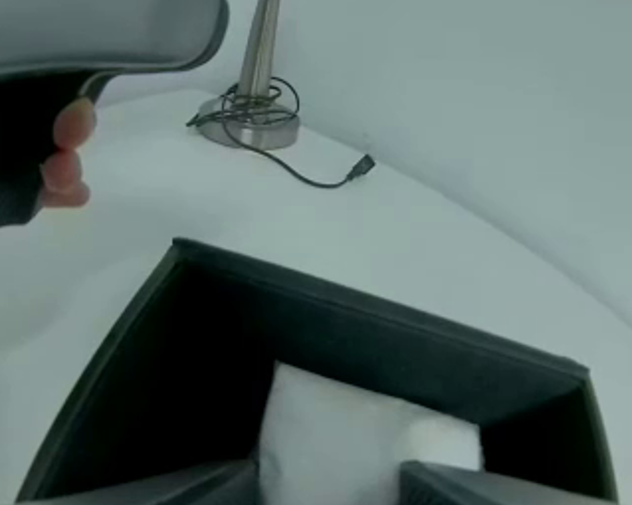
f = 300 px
the tissue pack at (337, 456) camera range - 10 centimeters.
the box at (337, 327) z-depth - 11 centimeters.
sensor-to-point (559, 381) distance - 11 centimeters.
the tissue pack at (337, 456) ↔ the box at (337, 327) distance - 5 centimeters.
point (438, 131) depth from viewpoint - 44 centimeters.
